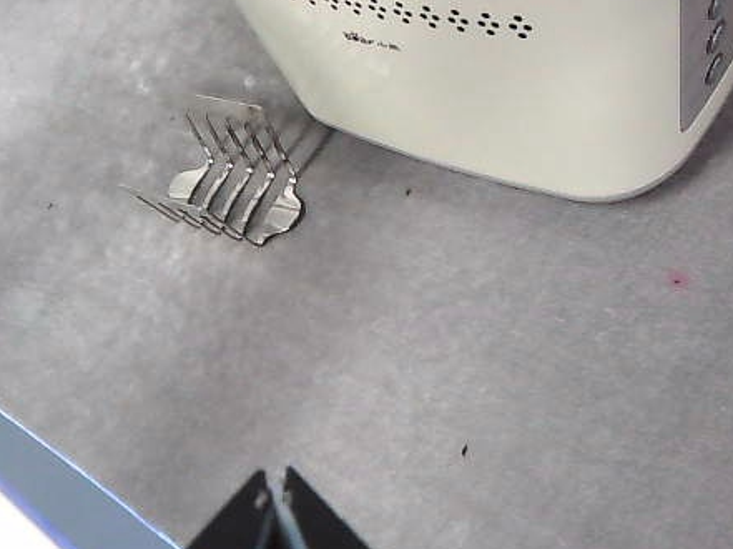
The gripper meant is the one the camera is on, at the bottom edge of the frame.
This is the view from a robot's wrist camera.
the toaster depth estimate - 32 centimetres
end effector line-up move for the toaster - 9 centimetres right and 7 centimetres up
